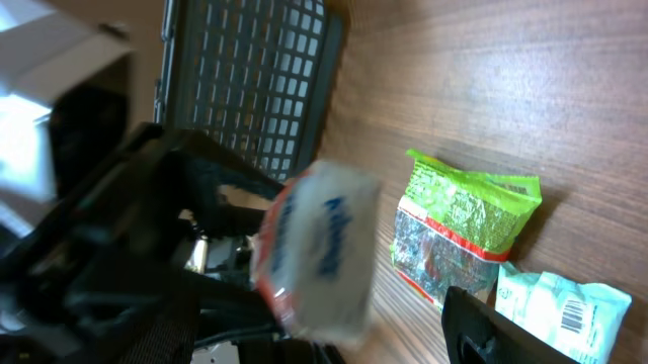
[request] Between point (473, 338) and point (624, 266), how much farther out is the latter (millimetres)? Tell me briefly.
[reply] Around 148mm, I think.
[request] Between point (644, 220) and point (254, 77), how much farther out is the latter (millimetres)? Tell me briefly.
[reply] Around 309mm, I think.
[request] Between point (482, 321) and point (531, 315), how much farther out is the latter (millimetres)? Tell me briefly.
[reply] Around 172mm, I think.
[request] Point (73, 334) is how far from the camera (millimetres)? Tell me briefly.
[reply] Close to 115mm.
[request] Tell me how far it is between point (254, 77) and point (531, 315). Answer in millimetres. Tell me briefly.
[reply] About 470mm.
